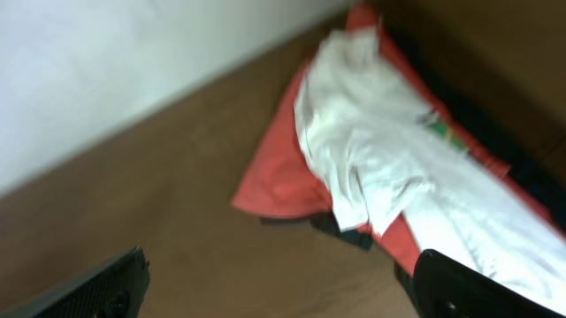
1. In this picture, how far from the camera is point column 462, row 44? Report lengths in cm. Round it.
It's roughly 49 cm from the lens.
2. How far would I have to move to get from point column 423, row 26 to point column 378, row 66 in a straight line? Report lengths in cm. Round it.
About 17 cm.
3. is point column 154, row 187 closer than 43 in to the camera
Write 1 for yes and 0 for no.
1
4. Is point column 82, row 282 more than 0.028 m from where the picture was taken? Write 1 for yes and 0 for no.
1
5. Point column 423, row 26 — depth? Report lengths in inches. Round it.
Somewhere near 20 in.
